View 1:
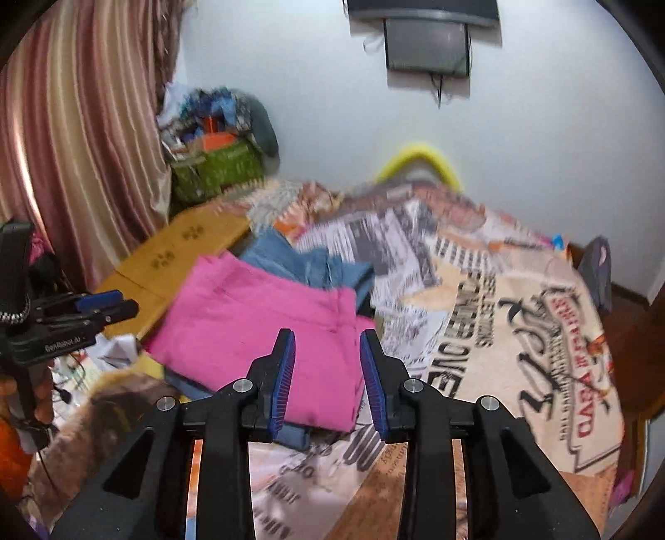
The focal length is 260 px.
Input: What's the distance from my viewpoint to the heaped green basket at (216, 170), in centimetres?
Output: 123.0 cm
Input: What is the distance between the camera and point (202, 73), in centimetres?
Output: 124.4 cm
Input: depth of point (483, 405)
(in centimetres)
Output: 6.2 cm
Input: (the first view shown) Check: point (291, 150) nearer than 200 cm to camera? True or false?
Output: true
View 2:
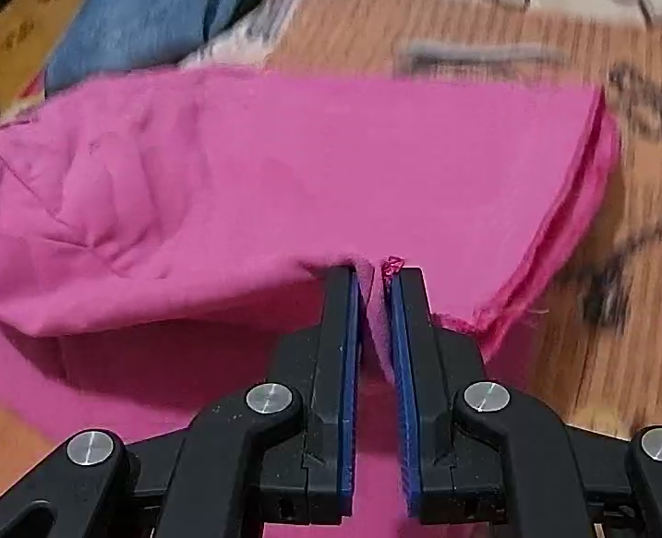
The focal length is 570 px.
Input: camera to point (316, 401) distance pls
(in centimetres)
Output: 8.4 cm
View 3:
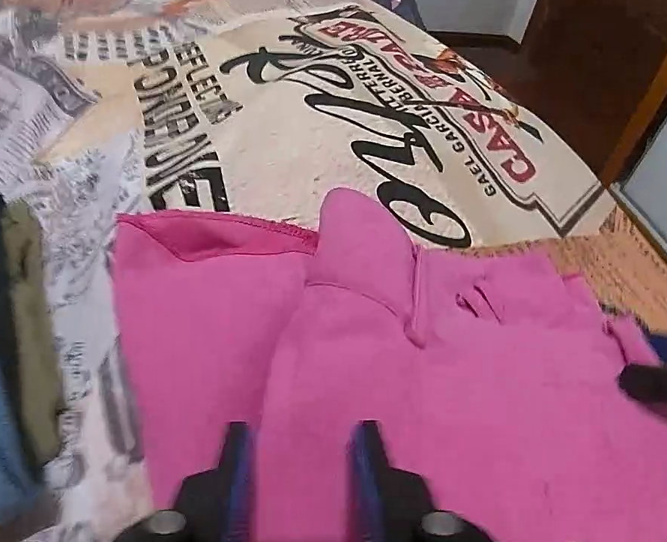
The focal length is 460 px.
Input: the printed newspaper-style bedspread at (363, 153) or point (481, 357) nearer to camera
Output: point (481, 357)
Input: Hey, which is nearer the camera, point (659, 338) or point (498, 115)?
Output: point (659, 338)
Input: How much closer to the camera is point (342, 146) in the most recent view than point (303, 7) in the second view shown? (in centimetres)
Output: 15.7 cm
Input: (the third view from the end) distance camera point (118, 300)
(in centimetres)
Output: 17.0 cm
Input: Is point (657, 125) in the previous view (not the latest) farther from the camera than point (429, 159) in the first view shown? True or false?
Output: false
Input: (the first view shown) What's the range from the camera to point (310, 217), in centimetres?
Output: 84.6 cm
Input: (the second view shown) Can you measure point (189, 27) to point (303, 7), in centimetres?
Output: 10.2 cm
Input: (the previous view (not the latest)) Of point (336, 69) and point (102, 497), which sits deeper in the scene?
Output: point (336, 69)
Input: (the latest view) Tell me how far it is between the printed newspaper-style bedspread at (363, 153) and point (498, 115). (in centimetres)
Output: 16.7 cm
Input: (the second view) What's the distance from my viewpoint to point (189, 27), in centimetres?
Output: 44.6 cm
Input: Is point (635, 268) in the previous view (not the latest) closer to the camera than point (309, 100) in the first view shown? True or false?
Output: true
